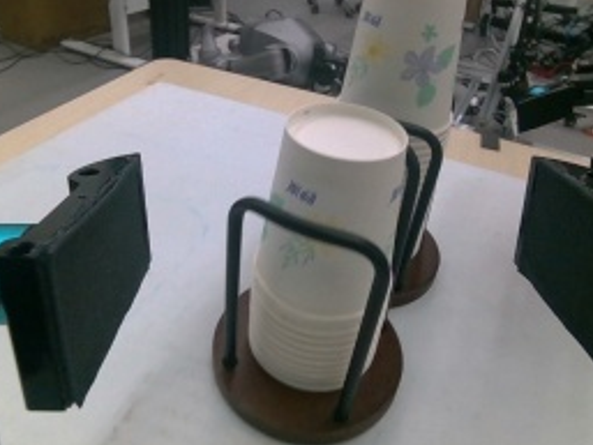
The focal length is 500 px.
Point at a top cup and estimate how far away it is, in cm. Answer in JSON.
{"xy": [398, 81], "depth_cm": 26.9}
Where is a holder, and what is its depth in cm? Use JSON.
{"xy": [303, 416], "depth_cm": 24.8}
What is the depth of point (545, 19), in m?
2.983
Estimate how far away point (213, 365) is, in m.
0.273
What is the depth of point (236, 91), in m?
0.622
